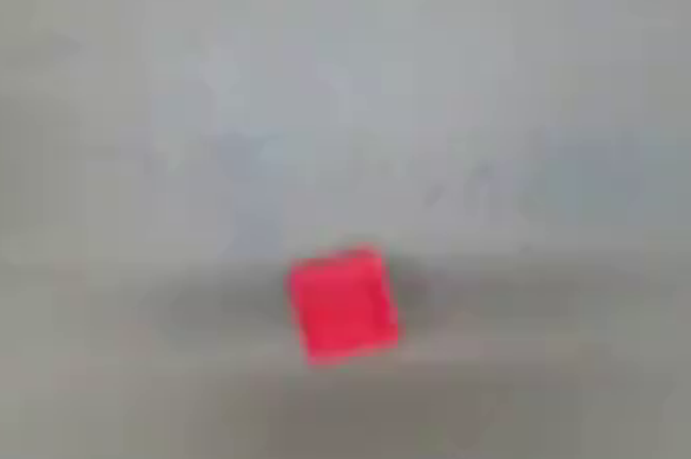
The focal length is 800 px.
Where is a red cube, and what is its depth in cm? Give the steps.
Pixel: (345, 306)
Edge pixels: (298, 316), (389, 293)
Apparent span = √((389 - 298)² + (316 - 293)²) = 94 px
Real span ≈ 4.9 cm
Distance from the camera = focal length × real span / apparent span = 800 × 4.9 / 94 = 41.7 cm
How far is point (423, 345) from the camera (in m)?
0.514
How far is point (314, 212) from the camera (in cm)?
51.2
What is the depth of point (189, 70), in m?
0.510
